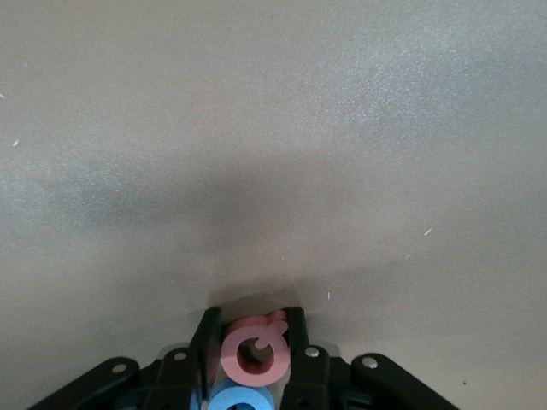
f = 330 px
[INFO] lens-to-surface at x=82, y=90 distance: 14 cm
[INFO] lens-to-surface at x=64, y=199 distance: 15 cm
[INFO] the surface at x=267, y=186 depth estimate: 14 cm
[INFO] the surface at x=64, y=199 to the surface at x=267, y=186 dist: 9 cm
[INFO] camera range to the surface at x=296, y=348: 12 cm
[INFO] the surface at x=467, y=60 / the surface at x=82, y=90 distance: 16 cm
[INFO] the surface at x=367, y=120 depth estimate: 14 cm
[INFO] measured depth of the surface at x=467, y=60: 13 cm
